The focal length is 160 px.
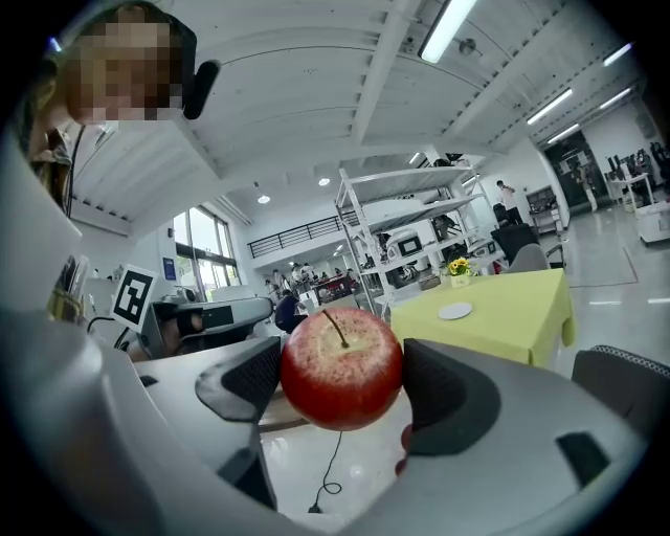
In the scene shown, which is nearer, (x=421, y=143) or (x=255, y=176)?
(x=255, y=176)

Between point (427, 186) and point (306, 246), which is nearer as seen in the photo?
point (427, 186)

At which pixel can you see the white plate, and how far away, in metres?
(456,311), 0.581 metres

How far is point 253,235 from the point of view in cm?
687.2

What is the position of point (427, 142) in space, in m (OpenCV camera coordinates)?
(1.559, -2.093, 2.146)

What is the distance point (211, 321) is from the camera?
129mm

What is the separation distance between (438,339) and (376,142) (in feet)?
8.291

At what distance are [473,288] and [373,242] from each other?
80.0 cm

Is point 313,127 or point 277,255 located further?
point 277,255

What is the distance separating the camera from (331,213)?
7.433m

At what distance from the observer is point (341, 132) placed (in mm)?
1817

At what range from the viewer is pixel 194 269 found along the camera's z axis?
3.476m

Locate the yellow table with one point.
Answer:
(512, 309)

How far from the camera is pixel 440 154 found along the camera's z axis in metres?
2.147

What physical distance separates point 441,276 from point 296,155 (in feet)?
7.214

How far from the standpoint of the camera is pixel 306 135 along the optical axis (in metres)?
1.698

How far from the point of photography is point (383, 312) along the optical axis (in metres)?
1.474

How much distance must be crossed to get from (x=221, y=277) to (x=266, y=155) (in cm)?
469.5

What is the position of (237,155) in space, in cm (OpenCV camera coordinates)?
(-127.8, -135.6, 156.6)
